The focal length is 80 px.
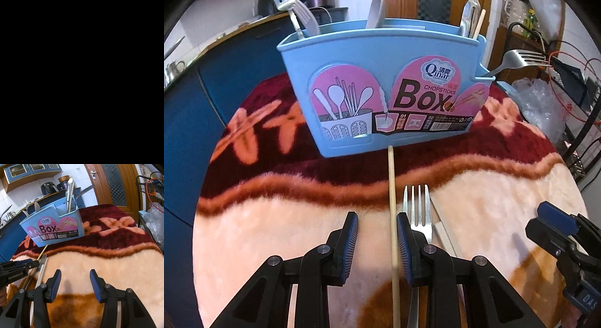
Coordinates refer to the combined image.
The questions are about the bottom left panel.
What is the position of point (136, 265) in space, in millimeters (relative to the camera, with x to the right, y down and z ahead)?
(101, 34, 112)

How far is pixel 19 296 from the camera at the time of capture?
0.147 feet

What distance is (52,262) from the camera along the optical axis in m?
0.177

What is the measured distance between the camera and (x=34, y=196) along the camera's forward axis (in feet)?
3.193

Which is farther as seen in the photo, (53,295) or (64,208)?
(64,208)

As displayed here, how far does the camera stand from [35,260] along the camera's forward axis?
0.172m

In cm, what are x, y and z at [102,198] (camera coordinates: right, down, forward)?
(36.7, -83.1, 114.0)

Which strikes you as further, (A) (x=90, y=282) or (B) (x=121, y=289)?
(A) (x=90, y=282)

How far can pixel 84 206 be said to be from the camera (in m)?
1.459

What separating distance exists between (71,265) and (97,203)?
59.00 inches

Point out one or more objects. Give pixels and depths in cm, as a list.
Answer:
- box (54,227): 19.6 cm

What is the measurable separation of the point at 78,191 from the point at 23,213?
1108mm

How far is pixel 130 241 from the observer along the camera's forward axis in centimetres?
15.7

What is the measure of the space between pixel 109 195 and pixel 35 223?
1.320 metres

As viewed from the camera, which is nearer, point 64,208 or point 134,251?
point 134,251

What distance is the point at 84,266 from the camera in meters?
0.145

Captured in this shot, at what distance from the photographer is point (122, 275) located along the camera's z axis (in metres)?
0.110

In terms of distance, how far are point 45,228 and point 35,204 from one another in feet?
0.298
